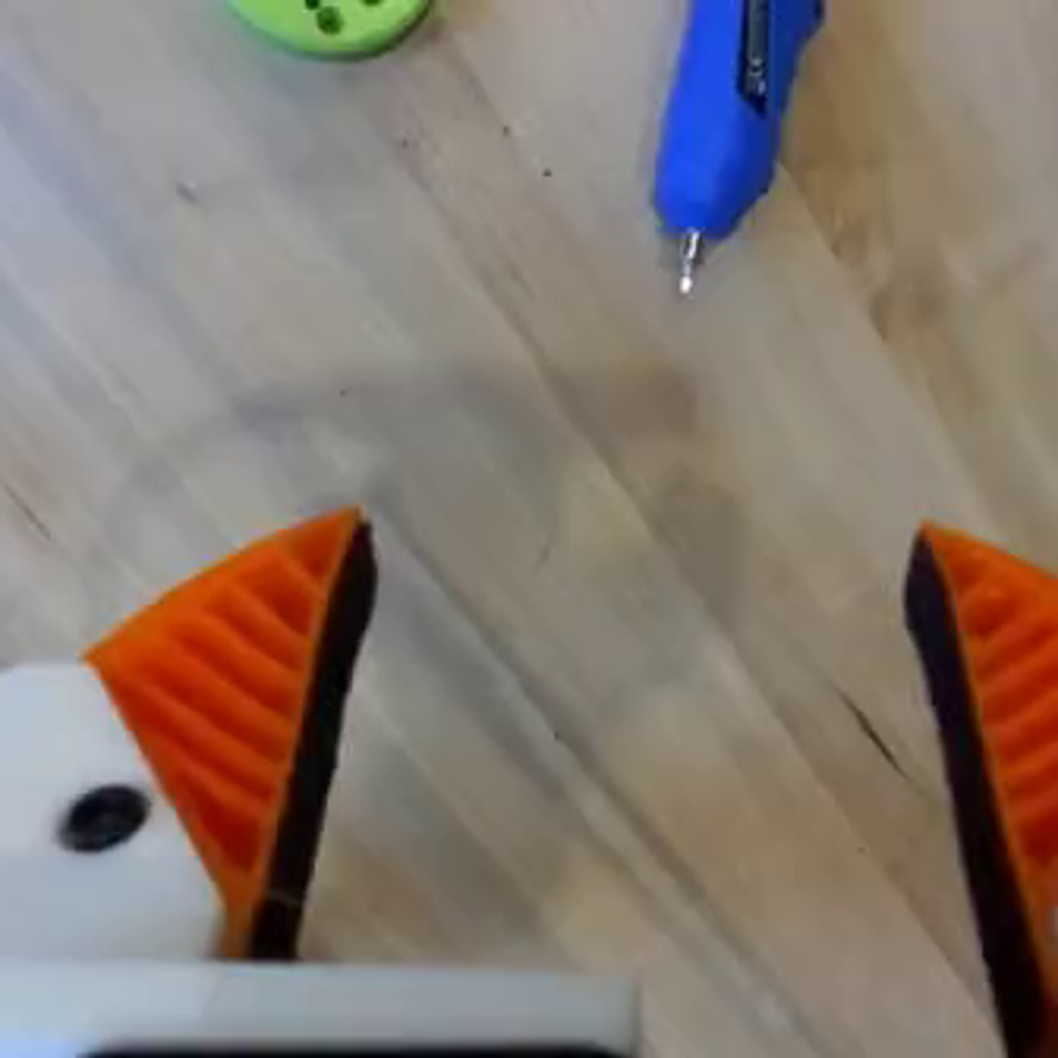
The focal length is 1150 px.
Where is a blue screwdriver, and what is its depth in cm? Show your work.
Pixel: (700, 143)
Edges: (666, 129), (777, 153)
Size in pixels = sqrt((777 - 666)^2 + (153 - 129)^2) = 114 px
Physical size ≈ 4.4 cm
Depth = focal length * physical size / size in pixels = 1150 * 4.4 / 114 = 44.4 cm
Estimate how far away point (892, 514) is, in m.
0.541
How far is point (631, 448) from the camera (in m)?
0.503
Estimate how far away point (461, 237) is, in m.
0.469
